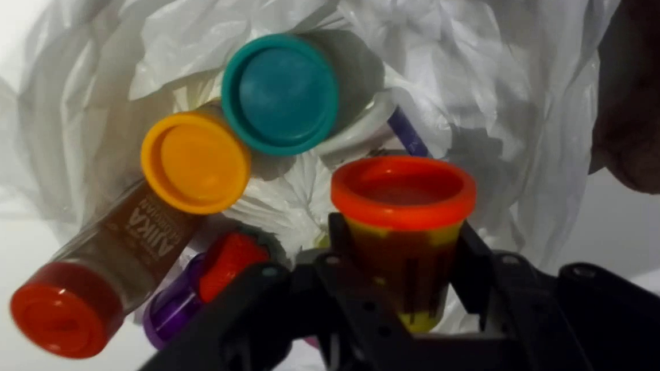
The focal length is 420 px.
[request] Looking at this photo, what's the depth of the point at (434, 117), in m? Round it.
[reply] 0.23 m
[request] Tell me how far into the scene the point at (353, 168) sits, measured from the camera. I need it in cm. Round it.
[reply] 17 cm
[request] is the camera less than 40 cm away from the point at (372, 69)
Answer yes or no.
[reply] yes
